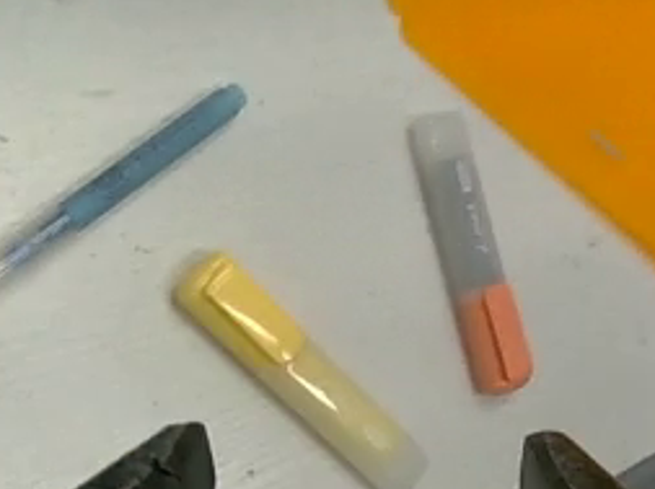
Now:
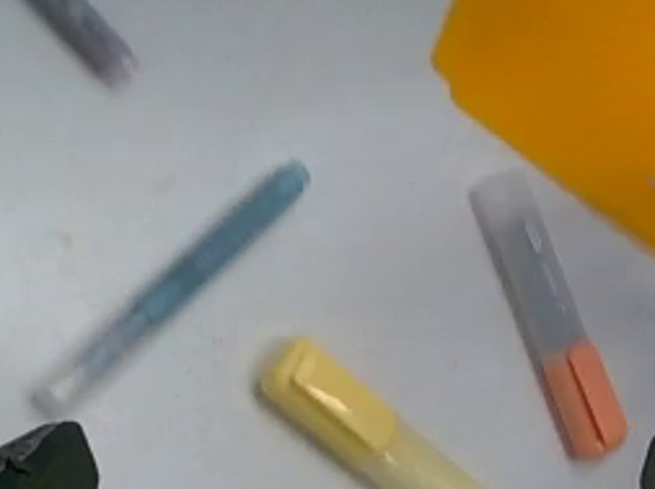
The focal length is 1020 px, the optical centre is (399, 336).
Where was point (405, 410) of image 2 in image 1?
[317, 330]
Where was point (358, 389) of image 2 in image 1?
[269, 306]
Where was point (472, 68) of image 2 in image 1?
[425, 7]
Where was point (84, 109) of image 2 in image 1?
[29, 14]
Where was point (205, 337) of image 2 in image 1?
[128, 243]
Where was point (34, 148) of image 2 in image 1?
out of view
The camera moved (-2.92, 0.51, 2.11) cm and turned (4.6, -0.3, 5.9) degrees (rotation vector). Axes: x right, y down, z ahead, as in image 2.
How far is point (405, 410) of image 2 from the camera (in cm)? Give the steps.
In image 1: (317, 330)
Lens distortion: small
With the camera's turn undone = (317, 330) rotated by (-4.6, 0.3, -5.9) degrees = (326, 420)
Disparity in x = 326 − 405 = -79 px
Pixels from centre = 326 − 399 = -73 px
Depth = (focal length × move right − pixels from centre × move ahead) ÷ disparity = (1020 × (-2.92) − (-73) × 2.11) ÷ (-79) = (-2978.4 − (-154.03)) ÷ (-79) = -2824.37 ÷ (-79) = 35.8 cm
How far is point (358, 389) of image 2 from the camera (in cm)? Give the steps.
In image 1: (269, 306)
Lens distortion: small
With the camera's turn undone = (269, 306) rotated by (-4.6, 0.3, -5.9) degrees = (276, 401)
Disparity in x = 276 − 358 = -82 px
Pixels from centre = 276 − 399 = -123 px
Depth = (focal length × move right − pixels from centre × move ahead) ÷ disparity = (1020 × (-2.92) − (-123) × 2.11) ÷ (-82) = (-2978.4 − (-259.53)) ÷ (-82) = -2718.87 ÷ (-82) = 33.2 cm
